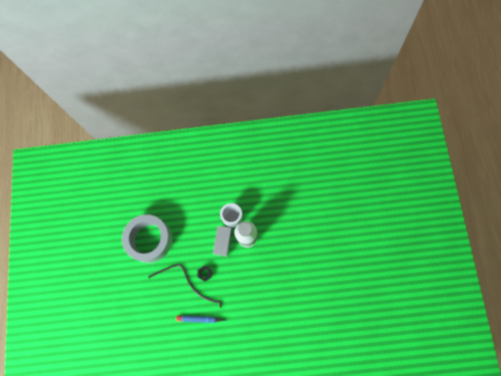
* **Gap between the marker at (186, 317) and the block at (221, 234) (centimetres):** 13.9
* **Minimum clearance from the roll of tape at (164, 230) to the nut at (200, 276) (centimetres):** 8.6
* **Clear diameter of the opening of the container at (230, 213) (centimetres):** 4.1
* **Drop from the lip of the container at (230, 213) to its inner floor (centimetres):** 5.1
